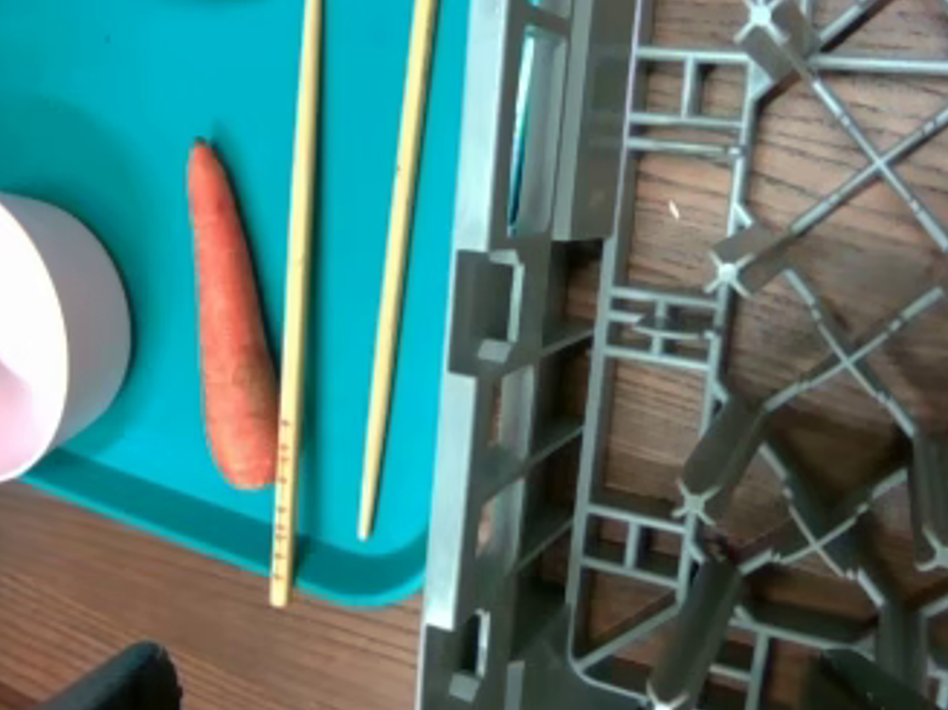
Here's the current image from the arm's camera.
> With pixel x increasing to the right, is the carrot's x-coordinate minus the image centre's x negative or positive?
Negative
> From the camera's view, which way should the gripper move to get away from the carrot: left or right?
Right
